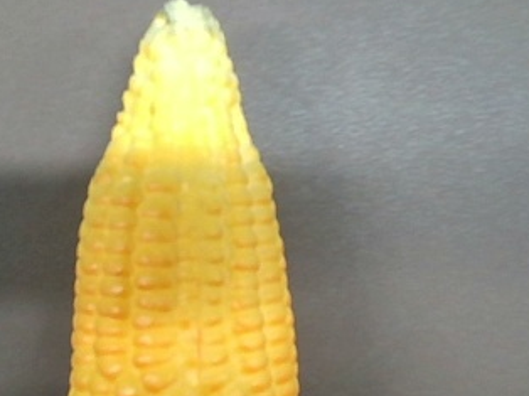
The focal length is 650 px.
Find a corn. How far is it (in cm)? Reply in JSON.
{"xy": [184, 373], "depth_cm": 11.7}
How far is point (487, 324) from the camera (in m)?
0.147
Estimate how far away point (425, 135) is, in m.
0.145
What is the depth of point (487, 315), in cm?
14.7
